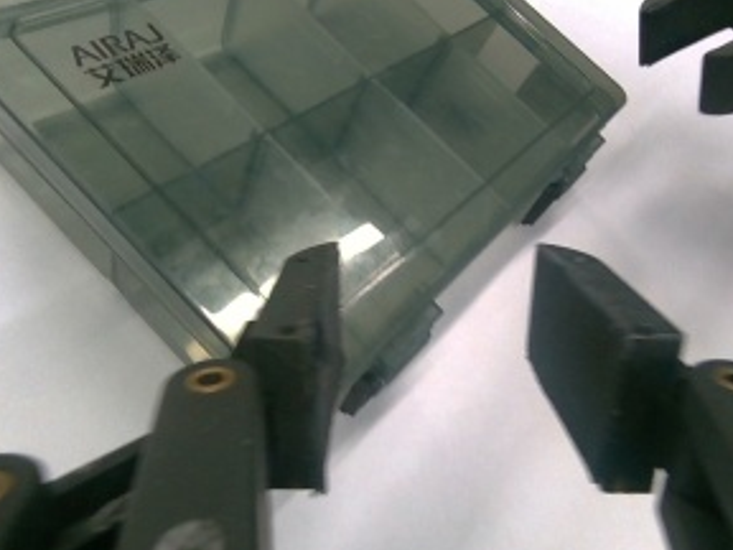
Q: Is the latch @ column 395, row 360 nearer to the point the photo was taken from than pixel column 316, row 59?
A: Yes
Q: Range to pixel column 339, row 439?
A: 16.5 cm
Q: the depth at pixel column 403, row 492?
A: 16.4 cm
